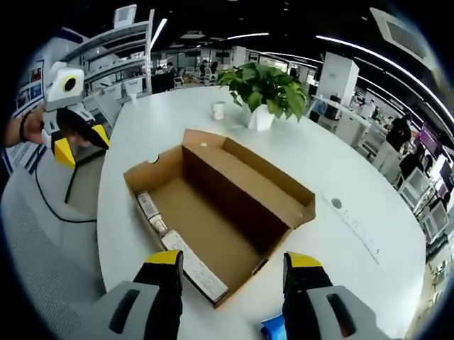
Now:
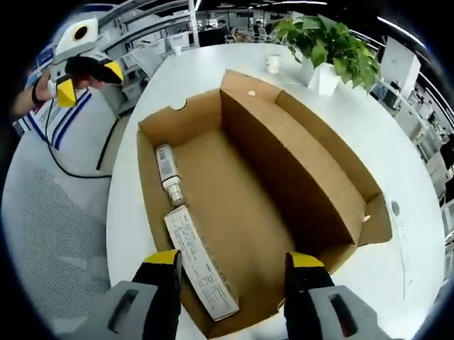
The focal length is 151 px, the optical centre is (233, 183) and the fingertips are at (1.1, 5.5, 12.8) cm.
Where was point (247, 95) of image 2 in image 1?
[201, 147]
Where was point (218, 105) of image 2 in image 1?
[181, 157]
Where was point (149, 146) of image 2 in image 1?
[132, 193]
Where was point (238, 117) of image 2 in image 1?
[196, 165]
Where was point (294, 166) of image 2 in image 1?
[241, 194]
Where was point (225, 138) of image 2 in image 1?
[188, 182]
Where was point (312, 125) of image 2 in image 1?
[252, 161]
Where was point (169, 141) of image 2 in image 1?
[147, 188]
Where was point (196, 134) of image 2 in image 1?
[166, 181]
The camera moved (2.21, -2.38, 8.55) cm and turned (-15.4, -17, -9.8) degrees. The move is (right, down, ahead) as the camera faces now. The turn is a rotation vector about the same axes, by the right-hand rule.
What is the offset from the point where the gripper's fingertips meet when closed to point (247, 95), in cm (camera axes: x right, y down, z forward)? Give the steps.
Match in image 1: (201, 147)
Lens distortion: too large to triangulate
Depth: about 24.6 cm
Right of the camera: about 2.6 cm
Down from the camera: about -16.3 cm
Offset = (right, down, depth) - fingertips = (2.6, -16.3, 24.6) - (1.1, 5.5, 12.8) = (1.5, -21.8, 11.8) cm
Would closing now pinch that exact spot? no
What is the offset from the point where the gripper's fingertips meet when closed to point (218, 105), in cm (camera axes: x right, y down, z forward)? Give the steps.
Match in image 1: (181, 157)
Lens distortion: too large to triangulate
Depth: about 24.4 cm
Right of the camera: about -2.6 cm
Down from the camera: about -14.1 cm
Offset = (right, down, depth) - fingertips = (-2.6, -14.1, 24.4) - (1.1, 5.5, 12.8) = (-3.7, -19.6, 11.6) cm
Would closing now pinch that exact spot? no
